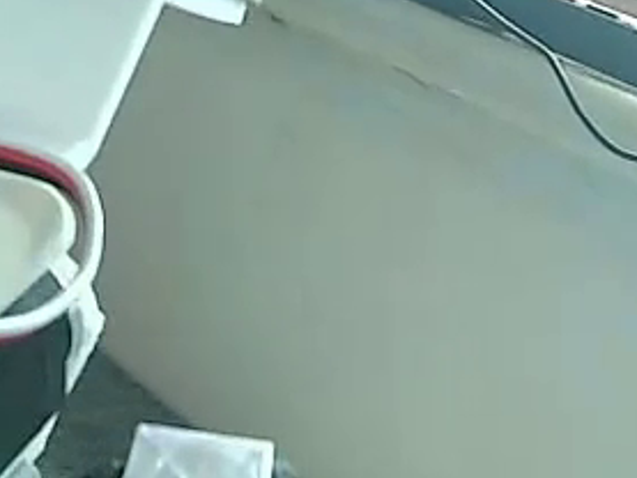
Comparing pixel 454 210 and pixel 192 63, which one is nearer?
pixel 454 210

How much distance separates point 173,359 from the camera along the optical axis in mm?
620

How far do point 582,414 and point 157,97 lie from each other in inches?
12.39

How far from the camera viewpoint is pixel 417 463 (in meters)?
0.514

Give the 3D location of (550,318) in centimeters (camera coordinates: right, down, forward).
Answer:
(10.3, 3.6, 47.1)

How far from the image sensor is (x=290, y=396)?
564 mm

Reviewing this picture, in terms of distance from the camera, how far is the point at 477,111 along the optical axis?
1.614ft

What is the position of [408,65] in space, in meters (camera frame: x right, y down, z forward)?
(0.042, -0.081, 0.497)

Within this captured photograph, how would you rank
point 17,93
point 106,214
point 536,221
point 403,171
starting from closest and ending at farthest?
point 17,93 < point 536,221 < point 403,171 < point 106,214

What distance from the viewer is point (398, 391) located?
521 mm

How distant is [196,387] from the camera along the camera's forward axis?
608mm

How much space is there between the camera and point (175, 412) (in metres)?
0.620

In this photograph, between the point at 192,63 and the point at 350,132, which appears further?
the point at 192,63

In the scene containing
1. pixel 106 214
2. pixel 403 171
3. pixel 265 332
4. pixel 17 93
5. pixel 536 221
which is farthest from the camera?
pixel 106 214

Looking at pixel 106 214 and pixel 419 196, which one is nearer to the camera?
pixel 419 196

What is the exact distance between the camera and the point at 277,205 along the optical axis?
1.867 feet

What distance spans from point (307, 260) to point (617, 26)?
201mm

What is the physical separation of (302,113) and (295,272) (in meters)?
0.085

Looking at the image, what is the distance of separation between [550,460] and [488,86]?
0.557ft

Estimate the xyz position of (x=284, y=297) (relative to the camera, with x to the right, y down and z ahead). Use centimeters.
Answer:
(-1.9, 3.2, 56.7)

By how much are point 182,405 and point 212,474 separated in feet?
1.656

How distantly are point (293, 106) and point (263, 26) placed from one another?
0.163 feet

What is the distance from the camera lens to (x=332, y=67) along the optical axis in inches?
21.48
